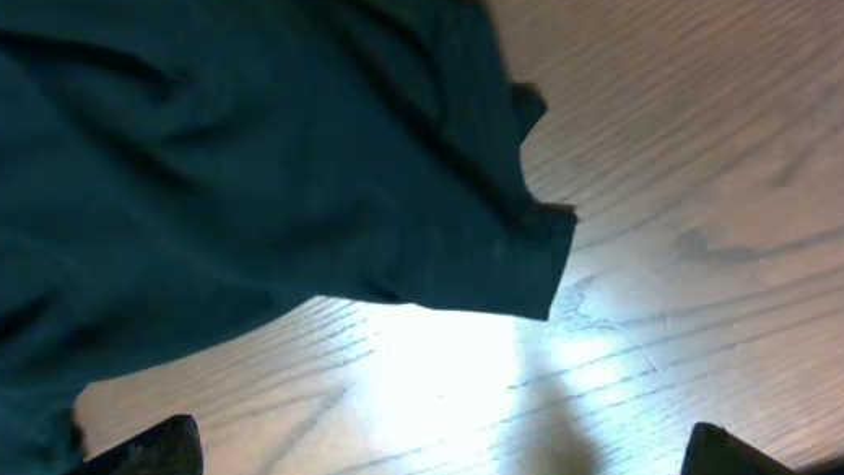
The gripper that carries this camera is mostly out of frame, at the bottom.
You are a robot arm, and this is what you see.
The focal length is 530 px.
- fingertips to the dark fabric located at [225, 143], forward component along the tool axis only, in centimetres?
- 18.9cm or so.
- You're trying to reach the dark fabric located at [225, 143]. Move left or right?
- Left, judging by the image.
